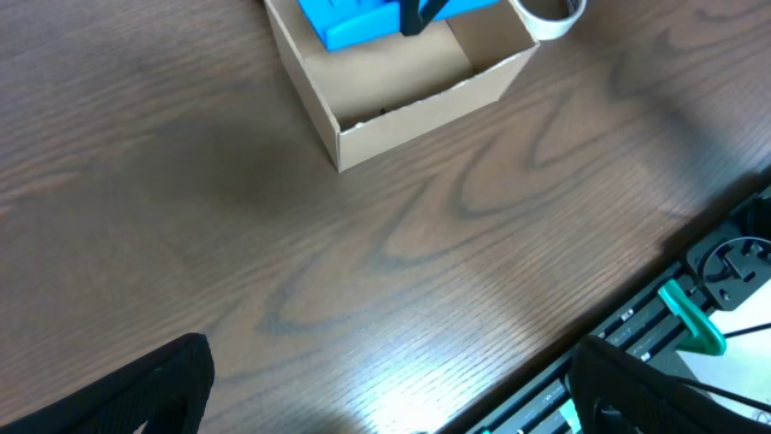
sideways alignment to the box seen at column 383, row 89: Left: 0.7 cm
TCP centering move for the tape roll: Right: 17.4 cm and up: 7.0 cm
forward fingertip travel left to the box: 35.8 cm
the box offset above or below gripper aim (wrist camera): Up: 1.2 cm
the tape roll forward separation from the fingertips along the tool axis: 40.7 cm
